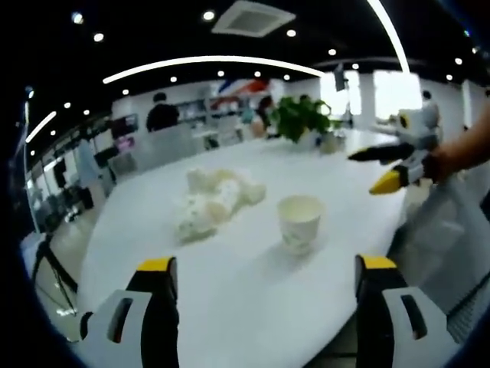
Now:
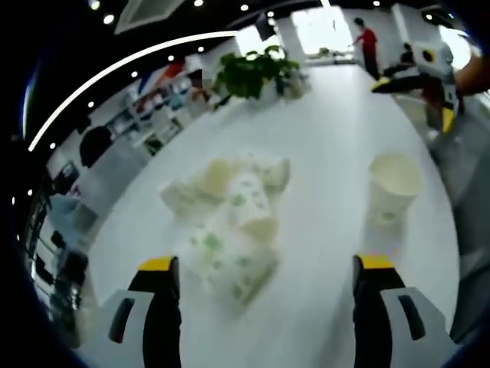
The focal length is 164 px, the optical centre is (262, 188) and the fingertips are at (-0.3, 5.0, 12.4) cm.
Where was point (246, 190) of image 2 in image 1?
[225, 189]
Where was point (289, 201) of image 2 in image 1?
[252, 213]
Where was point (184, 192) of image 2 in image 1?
[200, 179]
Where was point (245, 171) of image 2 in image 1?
[233, 179]
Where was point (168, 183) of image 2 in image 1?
[195, 169]
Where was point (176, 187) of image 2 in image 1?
[197, 172]
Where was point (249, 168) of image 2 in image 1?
[238, 179]
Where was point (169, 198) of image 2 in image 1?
[191, 177]
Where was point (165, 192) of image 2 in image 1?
[190, 173]
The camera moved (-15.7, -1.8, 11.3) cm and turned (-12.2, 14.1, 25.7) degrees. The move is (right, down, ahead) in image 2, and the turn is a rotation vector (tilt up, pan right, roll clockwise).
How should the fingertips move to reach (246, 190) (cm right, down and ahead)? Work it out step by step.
Same point in image 1: (225, 189)
Lens distortion: small
With the camera's turn undone = (225, 189) rotated by (12.2, -14.1, -25.7) degrees = (176, 181)
Disparity in x = 176 − 246 = -70 px
Pixels from centre = 176 − 262 = -86 px
Depth = (focal length × move right − pixels from centre × move ahead) / disparity = (164 × (-15.7) − (-86) × 11.3) / (-70) = (-2574.8 − (-971.8)) / (-70) = -1603 / (-70) = 22.9 cm
Right of the camera = (x − centre x) × depth / focal length = (246 − 262) × 22.9 / 164 = -2.2 cm
Down from the camera = (y − centre y) × depth / focal length = (190 − 188) × 22.9 / 164 = 0.3 cm
From the fingertips = (right, down, depth) − fingertips = (-2.2, 0.3, 22.9) − (-0.3, 5.0, 12.4) = (-1.9, -4.7, 10.5) cm
Would closing now pinch that exact spot? no
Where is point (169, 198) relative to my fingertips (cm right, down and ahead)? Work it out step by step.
Same point in image 1: (191, 177)
Lens distortion: noticeable, but triangulation still works here
With the camera's turn undone = (191, 177) rotated by (12.2, -14.1, -25.7) degrees = (130, 186)
Disparity in x = 130 − 169 = -39 px
Pixels from centre = 130 − 262 = -132 px
Depth = (focal length × move right − pixels from centre × move ahead) / disparity = (164 × (-15.7) − (-132) × 11.3) / (-39) = (-2574.8 − (-1491.6)) / (-39) = -1083.2 / (-39) = 27.8 cm
Right of the camera ≈ -17.8 cm
Down from the camera ≈ 1.8 cm
From the fingertips = (right, down, depth) − fingertips = (-17.8, 1.8, 27.8) − (-0.3, 5.0, 12.4) = (-17.5, -3.2, 15.4) cm
Would closing now pinch that exact spot? no
